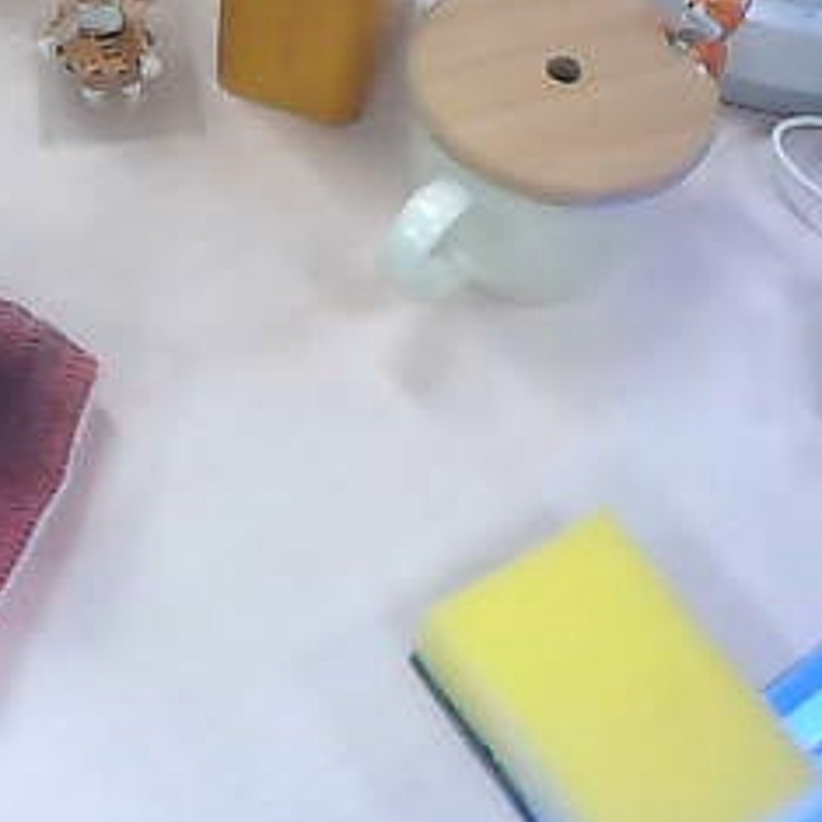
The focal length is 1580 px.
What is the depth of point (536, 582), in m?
0.464
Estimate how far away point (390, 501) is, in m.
0.510
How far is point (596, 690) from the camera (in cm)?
44.4
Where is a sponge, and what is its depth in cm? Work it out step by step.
Pixel: (648, 760)
Opposite edges: (514, 793), (719, 647)
Apparent span = √((719 - 514)² + (793 - 647)²) = 252 px
Physical span ≈ 7.3 cm
Depth = focal length · physical span / apparent span = 1580 · 7.3 / 252 = 45.8 cm
